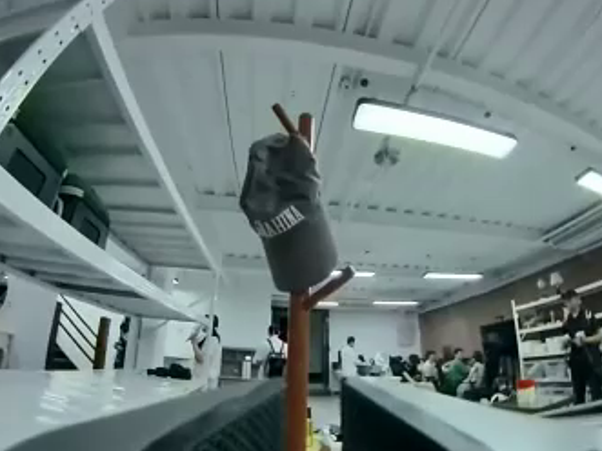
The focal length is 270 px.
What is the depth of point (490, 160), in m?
2.205
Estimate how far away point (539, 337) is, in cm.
349.9
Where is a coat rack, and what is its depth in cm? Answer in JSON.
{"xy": [302, 302], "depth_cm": 39.8}
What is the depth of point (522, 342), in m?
3.753
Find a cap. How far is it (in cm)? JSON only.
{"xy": [282, 208], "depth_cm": 37.3}
